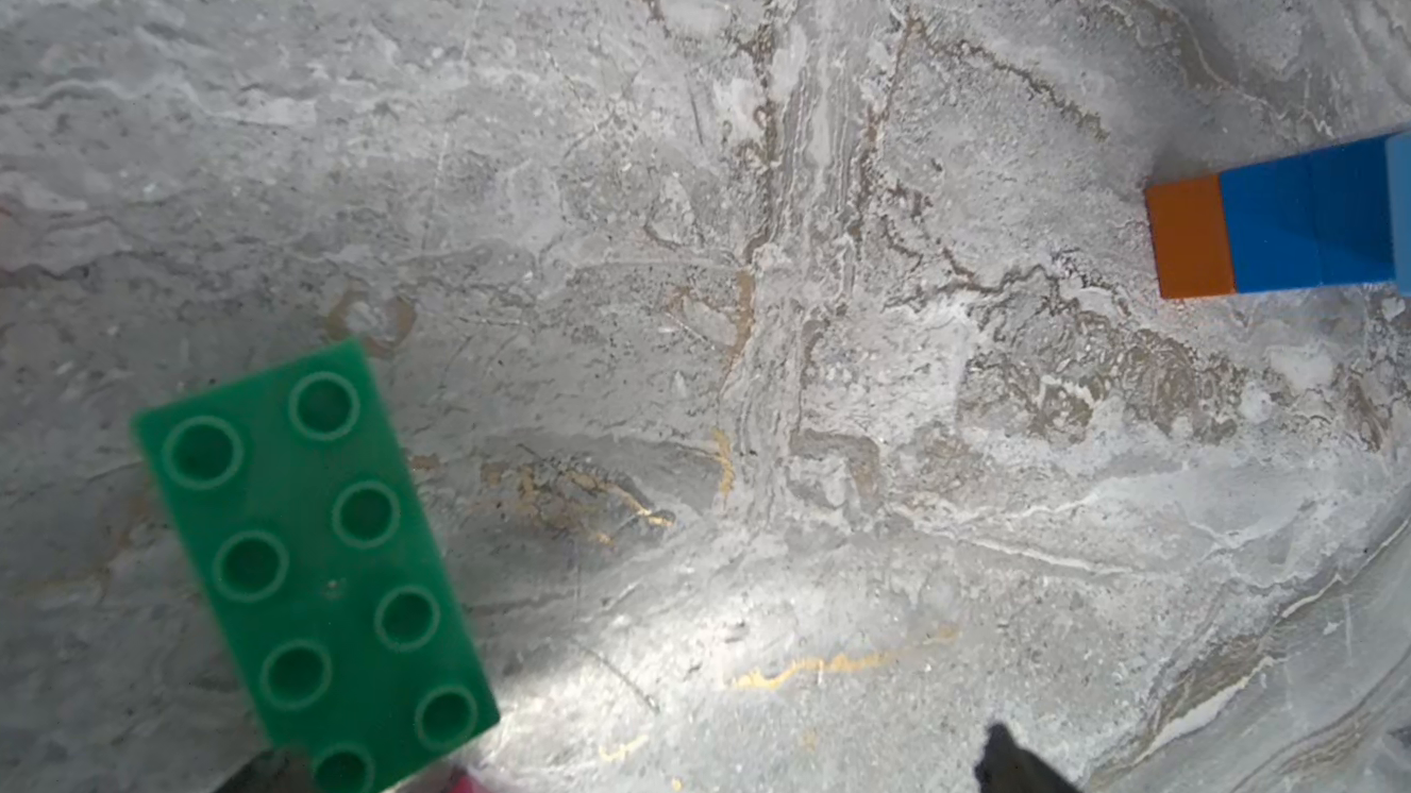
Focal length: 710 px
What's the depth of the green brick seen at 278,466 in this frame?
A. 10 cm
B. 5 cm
A
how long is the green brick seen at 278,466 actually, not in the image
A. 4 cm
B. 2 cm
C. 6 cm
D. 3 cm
C
